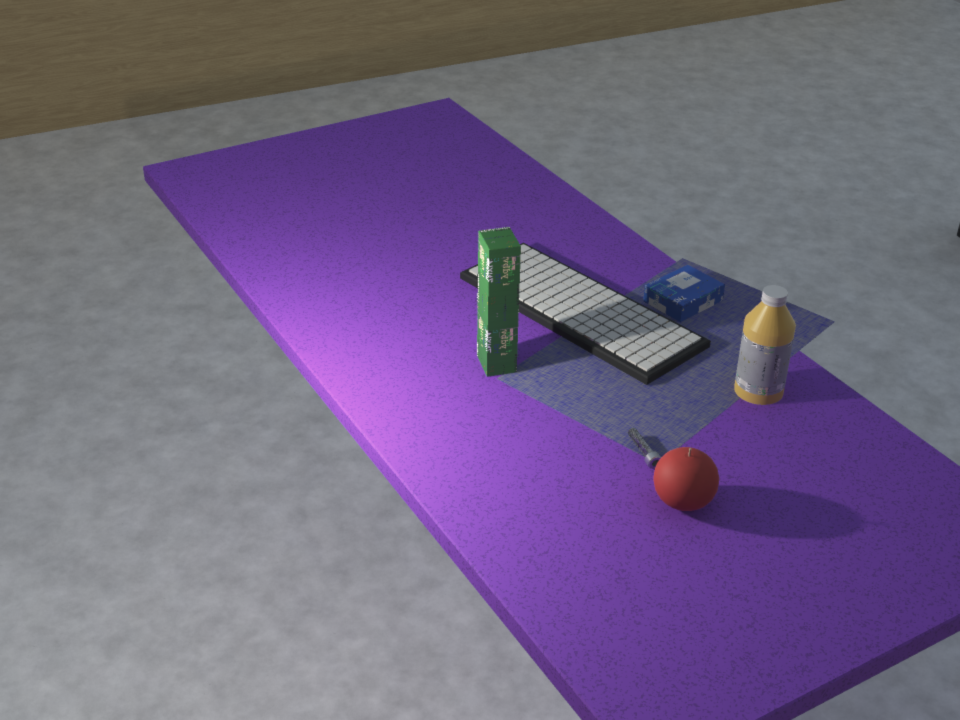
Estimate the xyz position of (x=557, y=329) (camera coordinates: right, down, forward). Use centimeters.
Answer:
(10.6, -4.2, 175.0)

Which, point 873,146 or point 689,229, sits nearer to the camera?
point 689,229

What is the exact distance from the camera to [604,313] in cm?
177.0

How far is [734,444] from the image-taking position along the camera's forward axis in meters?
1.56

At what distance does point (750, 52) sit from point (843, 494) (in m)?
3.60

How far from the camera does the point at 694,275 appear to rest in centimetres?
183.4

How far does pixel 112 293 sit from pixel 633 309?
197.0 centimetres

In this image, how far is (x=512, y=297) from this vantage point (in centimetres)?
161.2

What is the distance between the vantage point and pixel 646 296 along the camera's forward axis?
5.966 ft

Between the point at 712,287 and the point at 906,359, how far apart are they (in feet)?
5.00

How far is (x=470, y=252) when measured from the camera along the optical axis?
1937mm

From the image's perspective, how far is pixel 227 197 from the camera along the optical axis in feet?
6.80

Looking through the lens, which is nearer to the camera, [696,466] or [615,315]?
[696,466]

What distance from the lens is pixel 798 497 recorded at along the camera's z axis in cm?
148.4

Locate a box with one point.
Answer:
(683,293)

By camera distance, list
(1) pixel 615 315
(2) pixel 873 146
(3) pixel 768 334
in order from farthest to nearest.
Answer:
(2) pixel 873 146, (1) pixel 615 315, (3) pixel 768 334

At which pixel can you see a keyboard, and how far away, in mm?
(600,318), 1759 mm

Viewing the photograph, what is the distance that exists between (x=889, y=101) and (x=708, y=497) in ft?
11.12

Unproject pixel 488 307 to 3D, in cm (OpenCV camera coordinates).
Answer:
(1.1, -6.6, 161.1)
